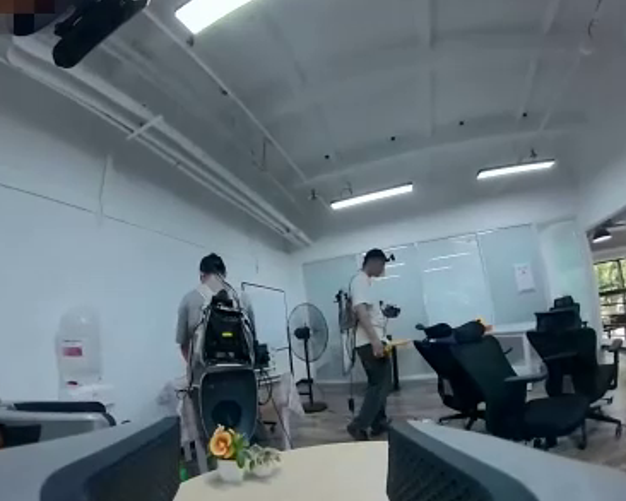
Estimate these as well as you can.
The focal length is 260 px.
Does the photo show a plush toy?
Nope.

Find a small flower pot and give the pixel.
(231, 452)

Is the camera more than 4 ft away from pixel (153, 294)?
Yep.

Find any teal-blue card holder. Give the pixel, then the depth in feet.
I can't tell, because I don't see any teal-blue card holder.

